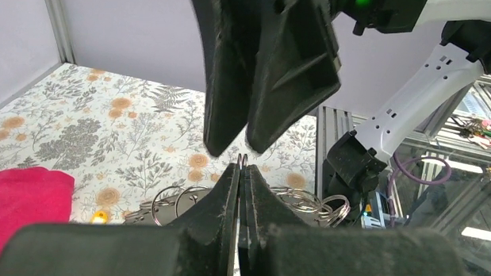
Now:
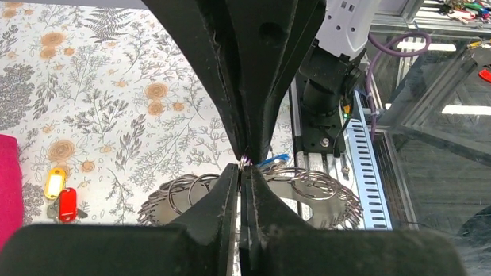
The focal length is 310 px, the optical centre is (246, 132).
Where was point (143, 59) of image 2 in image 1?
[192, 132]
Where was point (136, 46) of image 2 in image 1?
[188, 120]
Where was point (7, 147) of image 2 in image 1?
[66, 184]
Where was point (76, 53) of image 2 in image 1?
[137, 117]
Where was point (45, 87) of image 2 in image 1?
[107, 141]
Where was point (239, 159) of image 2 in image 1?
moved
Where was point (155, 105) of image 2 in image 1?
[195, 172]
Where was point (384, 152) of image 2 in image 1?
hidden
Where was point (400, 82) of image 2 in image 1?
[422, 193]
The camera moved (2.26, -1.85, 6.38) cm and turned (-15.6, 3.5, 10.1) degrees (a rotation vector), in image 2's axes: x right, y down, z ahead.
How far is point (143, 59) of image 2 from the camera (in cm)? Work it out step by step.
Same point in image 1: (192, 132)
Lens distortion: small
Corrected for the turn = (192, 132) rotated by (15.6, -3.5, -10.1) degrees = (163, 57)
Shift in x = 163 − 143 = 20 px
Pixels from centre = 163 − 246 = -83 px
Depth = (focal length × move right − pixels from centre × move ahead) / shift = (310 × 2.26 − (-83) × 6.38) / 20 = (700.6 − (-529.54)) / 20 = 1230.14 / 20 = 61.5 cm
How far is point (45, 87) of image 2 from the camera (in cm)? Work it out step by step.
Same point in image 1: (107, 141)
Lens distortion: small
Corrected for the turn = (107, 141) rotated by (15.6, -3.5, -10.1) degrees = (77, 82)
Shift in x = 77 − 45 = 32 px
Pixels from centre = 77 − 246 = -169 px
Depth = (focal length × move right − pixels from centre × move ahead) / shift = (310 × 2.26 − (-169) × 6.38) / 32 = (700.6 − (-1078.22)) / 32 = 1778.82 / 32 = 55.6 cm
